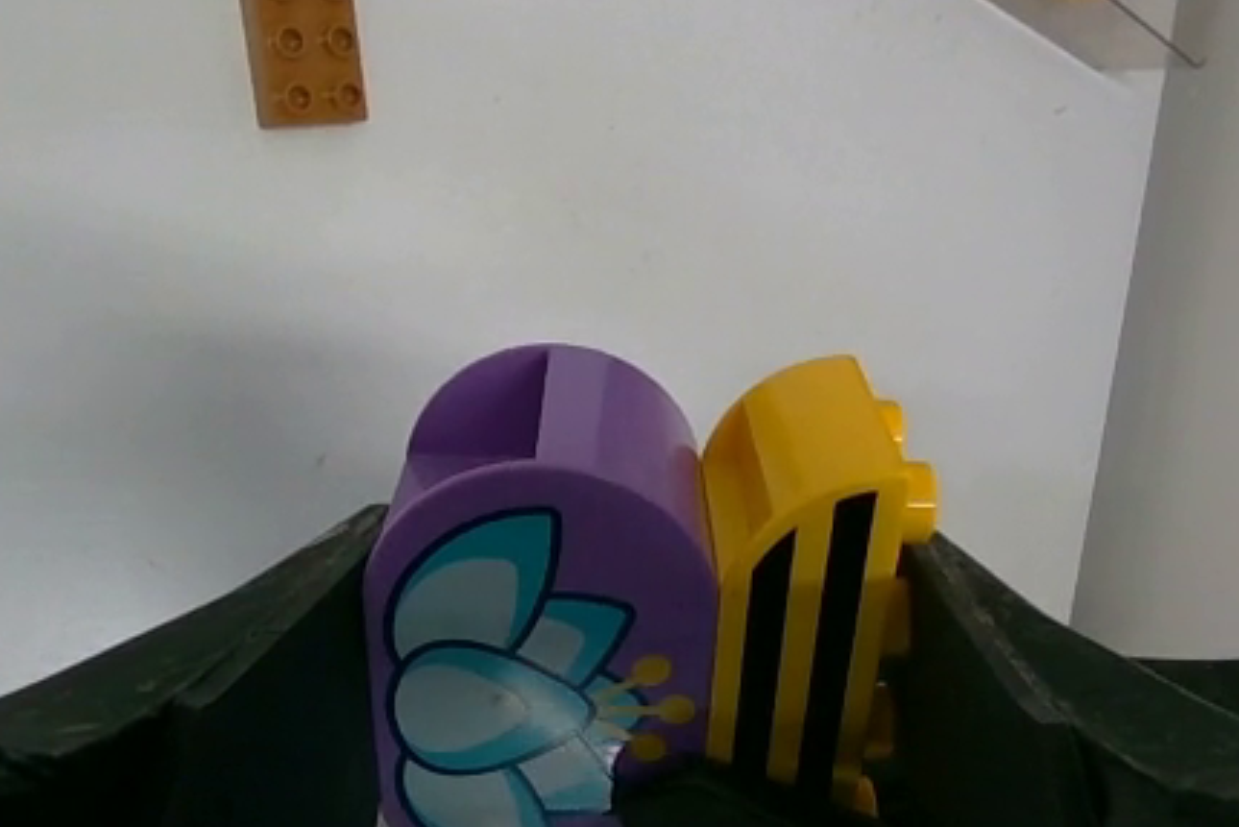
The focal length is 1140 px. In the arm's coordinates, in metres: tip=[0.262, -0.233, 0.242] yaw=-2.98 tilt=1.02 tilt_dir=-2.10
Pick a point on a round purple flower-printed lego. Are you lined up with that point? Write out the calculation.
Round purple flower-printed lego: at (528, 623)
Spot straight below the gripper: (648, 543)
Error right in the picture ≈ -0.027 m
Error up in the picture ≈ -0.001 m
Picture right, in the arm's axes = (cos(yaw), sin(yaw)) = (cos(-2.98), sin(-2.98)) = (-0.987, -0.161)
Picture up, in the arm's axes = (-sin(yaw), cos(yaw)) = (0.161, -0.987)
Move = error right · picture right + error up · picture up = -0.027 · (-0.987, -0.161) + (-0.001) · (0.161, -0.987) = (0.026, 0.005) m
New position = tip + move = (0.262, -0.233) + (0.026, 0.005) = (0.288, -0.228) m
Length of the move = √(0.026² + 0.005²) = 0.026 m
Lined up (within 0.02 m)? 0.026 ≥ 0.02, so no
